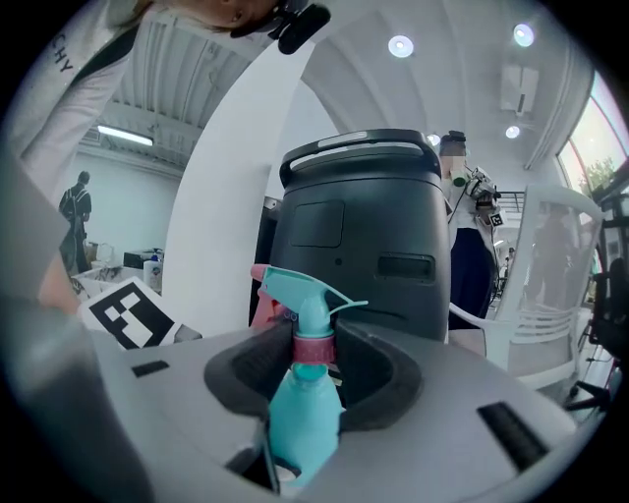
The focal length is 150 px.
Could you estimate how far the point at (x=436, y=300) is from the camera? (Unit: cm) Answer: Roughly 25.5cm
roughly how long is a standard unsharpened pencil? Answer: about 19 cm, or 7.5 inches
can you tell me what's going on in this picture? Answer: a fisheye view from a gripper shows its dark jaws around a teal spray bottle in a bright white workspace, with a big dark plastic case, a white chair and some people around.
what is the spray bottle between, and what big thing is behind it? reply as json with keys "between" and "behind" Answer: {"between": "the dark gripper jaws", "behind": "a big dark grey plastic case or bin with a handle on top"}
Measure the straight-line distance from the pink collar at (x=314, y=349) to the point at (x=363, y=281). (Unit: cm) Answer: Roughly 24.6cm
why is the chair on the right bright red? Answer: it isn't red, it's white
